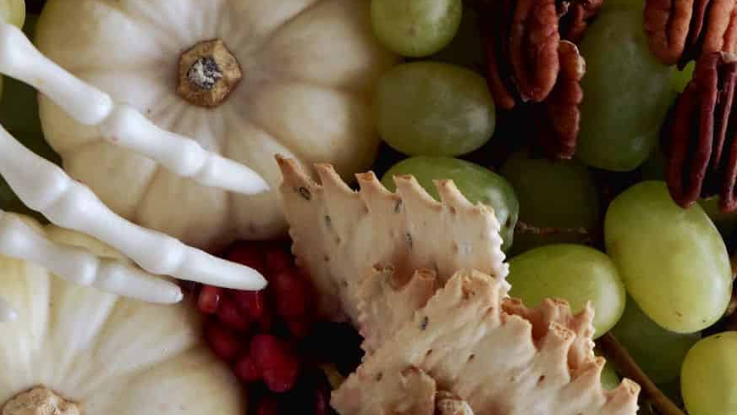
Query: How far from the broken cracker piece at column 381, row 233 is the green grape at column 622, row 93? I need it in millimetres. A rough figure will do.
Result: 56
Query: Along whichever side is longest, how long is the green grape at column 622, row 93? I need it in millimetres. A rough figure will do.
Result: 32
